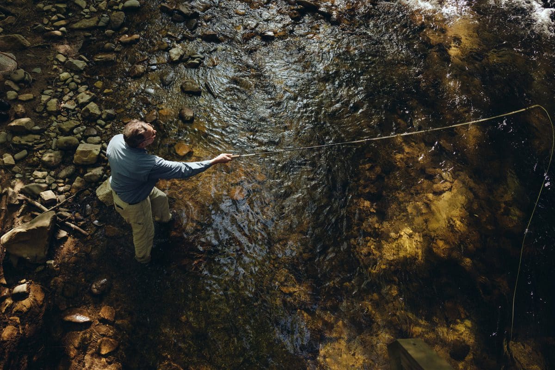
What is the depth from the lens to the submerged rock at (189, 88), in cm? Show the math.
Edge pixels: (180, 86), (201, 90)
Real span across the view ≈ 38.1 cm
Apparent span = sqrt((201 - 180)^2 + (90 - 86)^2) = 21 px
Focal length ≈ 290 px
Distance = focal length * real span / apparent span = 290 * 38.1 / 21 = 526.1 cm
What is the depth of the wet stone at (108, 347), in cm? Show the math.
Edge pixels: (97, 345), (118, 345)
Real span across the view ≈ 22.6 cm
Apparent span = 118 - 97 = 21 px
Distance = focal length * real span / apparent span = 290 * 22.6 / 21 = 312.1 cm
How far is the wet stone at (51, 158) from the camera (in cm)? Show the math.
Edge pixels: (40, 159), (62, 159)
Real span across the view ≈ 30.8 cm
Apparent span = 62 - 40 = 22 px
Distance = focal length * real span / apparent span = 290 * 30.8 / 22 = 406.0 cm
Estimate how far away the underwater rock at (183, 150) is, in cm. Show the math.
Edge pixels: (174, 149), (191, 149)
Real span across the view ≈ 27.2 cm
Apparent span = 191 - 174 = 17 px
Distance = focal length * real span / apparent span = 290 * 27.2 / 17 = 464.0 cm
